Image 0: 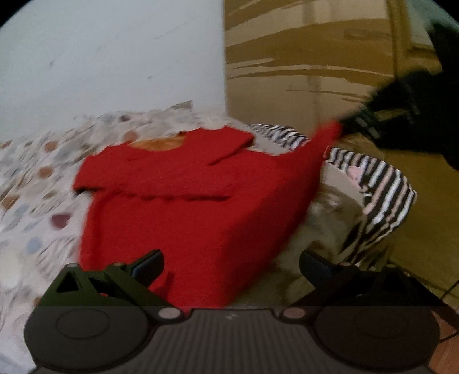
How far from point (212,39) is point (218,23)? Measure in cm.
16.3 cm
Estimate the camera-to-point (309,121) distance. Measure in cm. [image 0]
94.3 cm
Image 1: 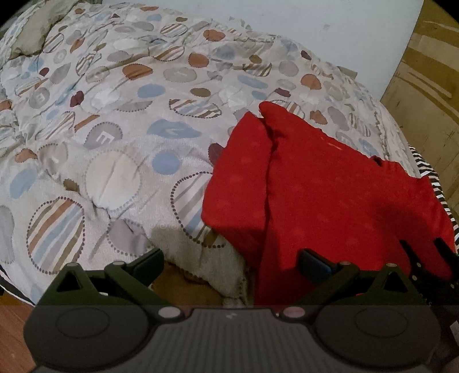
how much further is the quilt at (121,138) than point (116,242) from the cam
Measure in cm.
6.5 cm
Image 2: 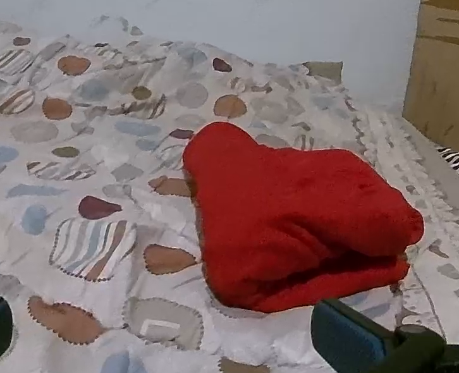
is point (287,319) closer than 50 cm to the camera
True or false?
true
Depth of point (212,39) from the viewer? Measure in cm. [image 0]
131.3 cm
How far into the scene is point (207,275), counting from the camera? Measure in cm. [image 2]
37.9 cm
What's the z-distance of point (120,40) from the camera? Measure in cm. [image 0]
102.4 cm
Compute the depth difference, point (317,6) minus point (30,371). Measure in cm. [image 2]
135.9 cm
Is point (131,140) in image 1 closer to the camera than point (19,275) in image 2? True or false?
true
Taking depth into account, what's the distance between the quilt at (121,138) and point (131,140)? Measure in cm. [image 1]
1.8 cm
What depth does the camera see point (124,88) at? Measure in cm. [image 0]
120.8 cm
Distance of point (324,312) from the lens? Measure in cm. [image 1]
5.4 cm
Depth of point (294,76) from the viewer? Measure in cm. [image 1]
46.4 cm
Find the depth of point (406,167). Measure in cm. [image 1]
40.5 cm
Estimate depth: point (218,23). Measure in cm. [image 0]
125.7 cm
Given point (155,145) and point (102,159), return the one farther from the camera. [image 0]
point (155,145)
